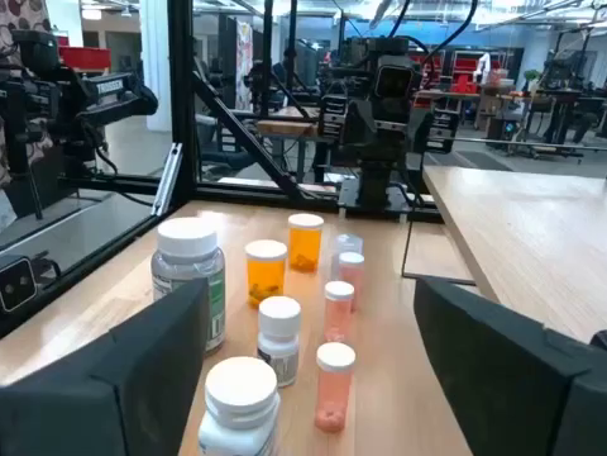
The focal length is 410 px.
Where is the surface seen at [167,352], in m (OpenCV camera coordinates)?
(-0.025, 0.022, 0.073)

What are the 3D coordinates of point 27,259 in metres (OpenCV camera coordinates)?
(-0.282, 0.032, 0.402)

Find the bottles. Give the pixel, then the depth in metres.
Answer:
(283, 316), 0.307 metres

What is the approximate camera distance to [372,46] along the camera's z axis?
23.62 inches

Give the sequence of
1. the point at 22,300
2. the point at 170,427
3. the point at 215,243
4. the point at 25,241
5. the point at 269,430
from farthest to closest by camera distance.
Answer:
the point at 25,241 > the point at 22,300 > the point at 215,243 > the point at 269,430 > the point at 170,427

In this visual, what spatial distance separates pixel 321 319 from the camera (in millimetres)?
428

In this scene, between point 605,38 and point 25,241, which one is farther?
point 605,38

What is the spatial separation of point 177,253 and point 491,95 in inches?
179.78

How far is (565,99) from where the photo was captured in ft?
13.76

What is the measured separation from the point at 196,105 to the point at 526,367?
0.81 m

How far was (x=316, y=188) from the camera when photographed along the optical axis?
0.86 meters

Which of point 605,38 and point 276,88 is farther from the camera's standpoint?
point 605,38

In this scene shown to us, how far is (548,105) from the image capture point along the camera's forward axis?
423.1 centimetres

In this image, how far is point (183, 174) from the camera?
76.7cm

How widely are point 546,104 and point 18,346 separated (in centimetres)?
491.1

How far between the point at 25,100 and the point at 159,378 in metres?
0.76

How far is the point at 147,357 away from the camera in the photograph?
0.211 ft

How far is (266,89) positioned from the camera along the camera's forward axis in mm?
2330
